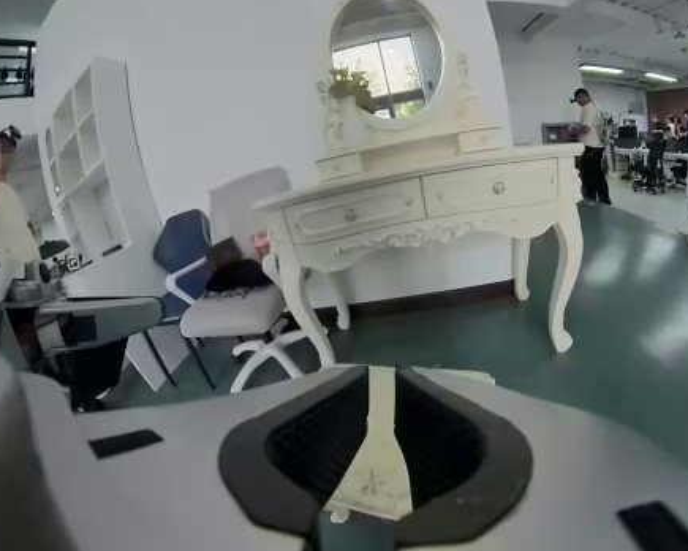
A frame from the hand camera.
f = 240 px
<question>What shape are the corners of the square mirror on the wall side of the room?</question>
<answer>The mirror isn't square; it is rounded and has no corners.</answer>
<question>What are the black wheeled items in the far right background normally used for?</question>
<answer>Sitting at a desk</answer>
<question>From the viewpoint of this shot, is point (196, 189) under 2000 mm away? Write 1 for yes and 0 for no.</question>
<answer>1</answer>
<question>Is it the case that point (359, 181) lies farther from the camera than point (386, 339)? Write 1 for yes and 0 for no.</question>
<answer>0</answer>
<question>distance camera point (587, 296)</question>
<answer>approximately 829 mm</answer>
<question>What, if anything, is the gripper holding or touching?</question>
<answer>A flat, cream-coloured strip that widens at one end</answer>
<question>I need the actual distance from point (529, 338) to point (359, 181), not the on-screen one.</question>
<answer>approximately 930 mm</answer>
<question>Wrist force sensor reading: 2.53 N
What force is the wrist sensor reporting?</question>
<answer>The wrist sensor is reporting a force of 2.53 N.</answer>
